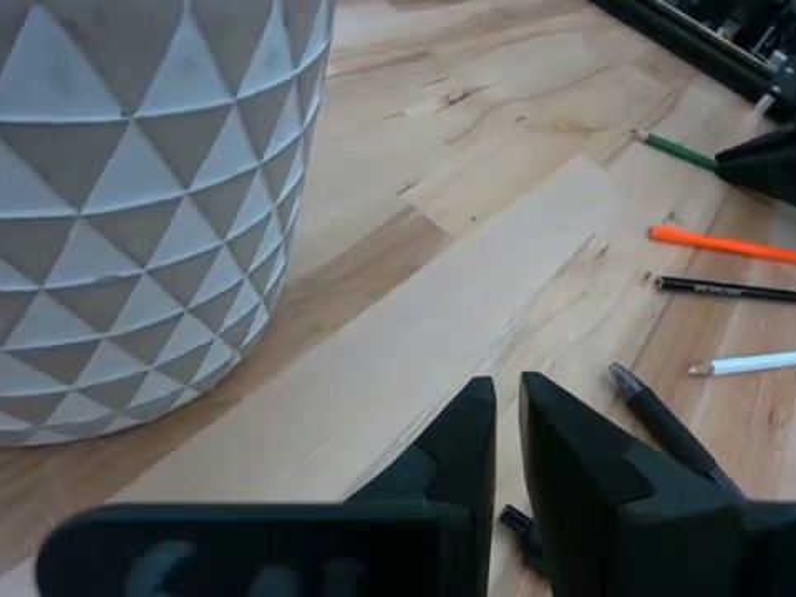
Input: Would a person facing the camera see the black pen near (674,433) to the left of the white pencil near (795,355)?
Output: no
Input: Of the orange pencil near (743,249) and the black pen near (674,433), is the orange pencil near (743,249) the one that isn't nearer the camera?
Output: yes
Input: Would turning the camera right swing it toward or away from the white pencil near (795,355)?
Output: toward
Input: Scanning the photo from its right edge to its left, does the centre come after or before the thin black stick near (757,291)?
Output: after
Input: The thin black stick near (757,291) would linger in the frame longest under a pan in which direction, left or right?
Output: right
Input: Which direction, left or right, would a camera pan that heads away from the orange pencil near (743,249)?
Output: left
